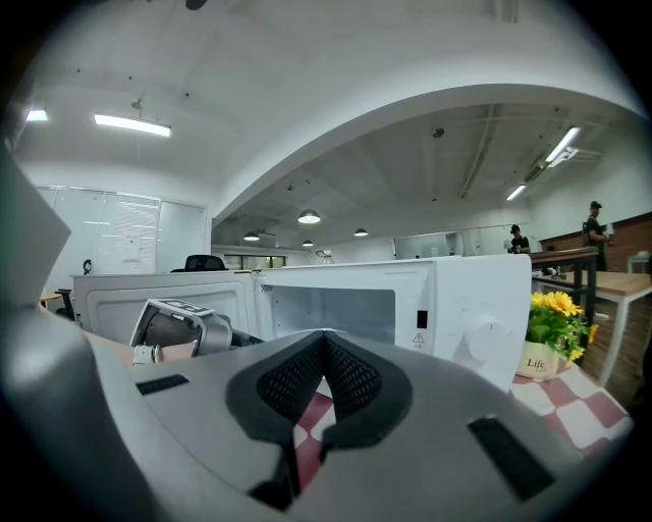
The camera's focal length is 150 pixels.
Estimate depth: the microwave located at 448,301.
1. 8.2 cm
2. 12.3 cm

2

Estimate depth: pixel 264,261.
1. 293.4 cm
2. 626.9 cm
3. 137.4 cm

2

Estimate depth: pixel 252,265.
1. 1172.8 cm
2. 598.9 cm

2

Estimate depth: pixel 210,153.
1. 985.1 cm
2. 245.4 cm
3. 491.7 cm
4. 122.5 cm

2

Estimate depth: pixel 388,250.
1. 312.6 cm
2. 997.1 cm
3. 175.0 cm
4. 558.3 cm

4

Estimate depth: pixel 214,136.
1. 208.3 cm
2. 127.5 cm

1

